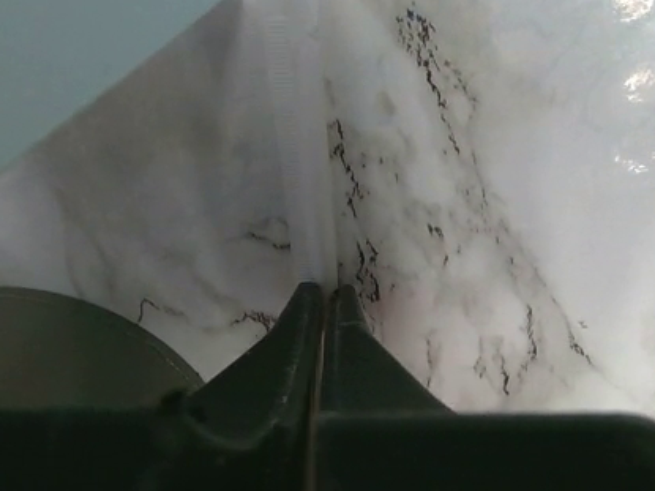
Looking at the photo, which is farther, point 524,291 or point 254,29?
point 524,291

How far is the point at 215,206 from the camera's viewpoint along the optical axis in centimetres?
14.4

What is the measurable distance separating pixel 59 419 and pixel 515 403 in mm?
150

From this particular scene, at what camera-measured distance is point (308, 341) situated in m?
0.108

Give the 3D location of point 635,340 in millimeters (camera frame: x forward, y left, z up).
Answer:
(151, -77, -24)

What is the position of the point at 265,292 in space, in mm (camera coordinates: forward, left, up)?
(155, 15, -12)

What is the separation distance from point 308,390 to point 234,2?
2.98 inches

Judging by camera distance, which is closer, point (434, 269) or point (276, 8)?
point (276, 8)

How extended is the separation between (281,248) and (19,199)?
0.063 m

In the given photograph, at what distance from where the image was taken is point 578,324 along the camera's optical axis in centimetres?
15.0

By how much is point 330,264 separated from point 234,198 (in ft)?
0.090

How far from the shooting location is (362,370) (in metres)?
0.092

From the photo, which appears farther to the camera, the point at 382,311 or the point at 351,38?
the point at 382,311

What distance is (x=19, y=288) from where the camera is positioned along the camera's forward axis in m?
0.162

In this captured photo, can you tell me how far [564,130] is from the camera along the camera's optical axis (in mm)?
125

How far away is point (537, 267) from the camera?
0.469ft

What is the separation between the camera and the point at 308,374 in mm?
94

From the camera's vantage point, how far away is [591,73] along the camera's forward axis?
11.8cm

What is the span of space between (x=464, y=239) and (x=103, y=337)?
92mm

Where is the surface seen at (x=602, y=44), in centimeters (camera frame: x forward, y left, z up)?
(11.5, -5.3, 3.9)

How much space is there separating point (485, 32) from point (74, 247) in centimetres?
10.8
